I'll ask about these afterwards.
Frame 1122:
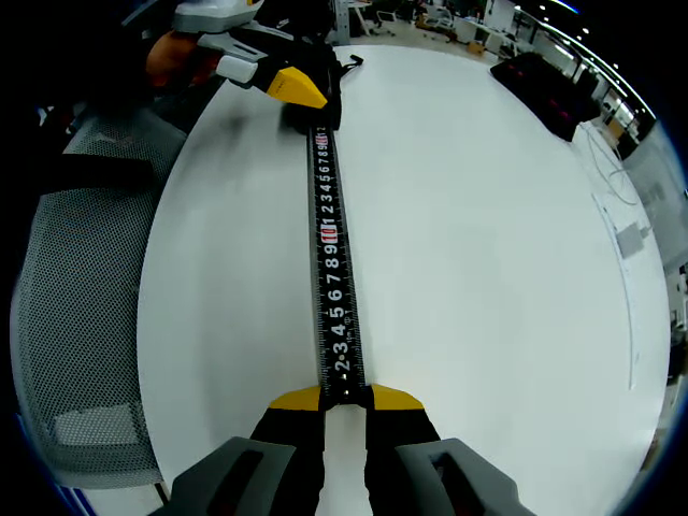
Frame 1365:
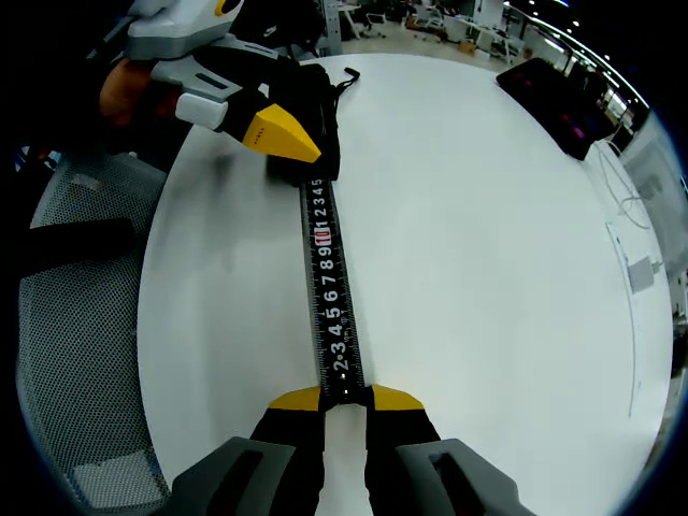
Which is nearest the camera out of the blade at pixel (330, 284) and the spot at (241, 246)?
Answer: blade at pixel (330, 284)
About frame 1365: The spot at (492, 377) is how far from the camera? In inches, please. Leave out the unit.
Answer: 4.7
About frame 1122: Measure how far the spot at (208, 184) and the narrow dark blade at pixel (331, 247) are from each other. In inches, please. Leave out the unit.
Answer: 6.2
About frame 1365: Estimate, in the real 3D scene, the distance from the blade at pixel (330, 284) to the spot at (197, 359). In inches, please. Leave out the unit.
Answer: 4.6
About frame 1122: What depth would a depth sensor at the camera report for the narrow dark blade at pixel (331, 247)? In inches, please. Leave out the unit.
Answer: 5.2
